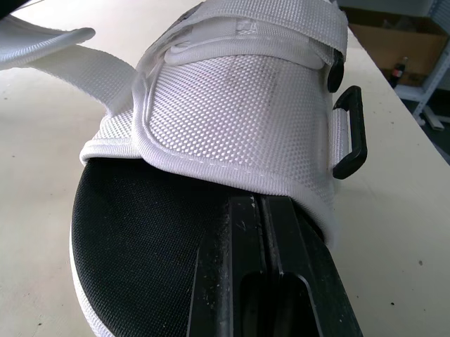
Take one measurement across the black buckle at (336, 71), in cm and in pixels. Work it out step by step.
Actual span ≈ 1.7 cm
Opposite edges: (332, 92), (341, 53)
Span in the image = √((341 − 332)² + (92 − 53)²) = 40 px
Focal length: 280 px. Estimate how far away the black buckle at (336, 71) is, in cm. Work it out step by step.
Distance = focal length × actual span ÷ span in the image = 280 × 1.7 ÷ 40 = 11.9 cm
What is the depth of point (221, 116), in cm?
9.5
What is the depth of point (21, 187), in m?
0.148
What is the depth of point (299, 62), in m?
0.113
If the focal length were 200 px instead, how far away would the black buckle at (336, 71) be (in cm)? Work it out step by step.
Distance = focal length × actual span ÷ span in the image = 200 × 1.7 ÷ 40 = 8.5 cm
